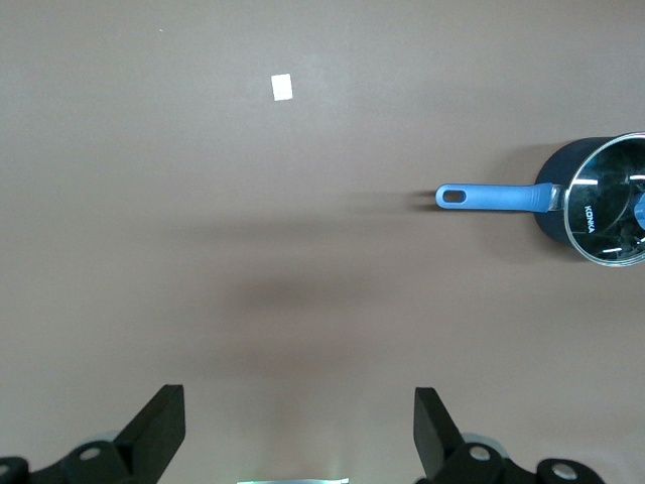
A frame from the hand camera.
Operator: What depth would a depth sensor at the camera report for the small white tag seen at (283, 88)?
A) 20.3 inches B) 5.7 inches C) 13.3 inches D) 8.7 inches
Robot: A
Operator: Tell me whether point (445, 390) is closer to the camera than point (221, 215).
A) No B) Yes
Robot: A
Operator: Distance, point (65, 223) to the small white tag seen at (283, 88)?
A) 7.0 inches B) 14.1 inches C) 57.4 inches D) 28.5 inches
Robot: B
